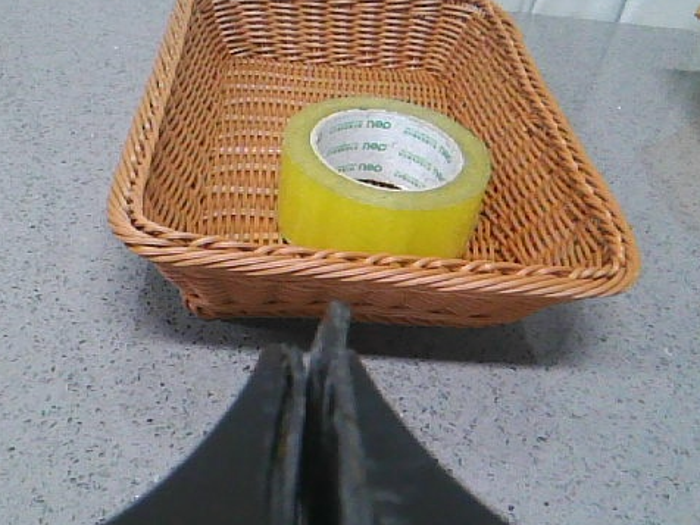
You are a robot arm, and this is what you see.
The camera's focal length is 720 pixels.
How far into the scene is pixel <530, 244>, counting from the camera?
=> 15.7 inches.
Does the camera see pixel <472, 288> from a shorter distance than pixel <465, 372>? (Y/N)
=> Y.
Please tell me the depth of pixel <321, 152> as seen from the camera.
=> 15.9 inches.
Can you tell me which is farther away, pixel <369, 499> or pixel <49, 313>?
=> Pixel <49, 313>.
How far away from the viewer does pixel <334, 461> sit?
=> 3.4 inches.
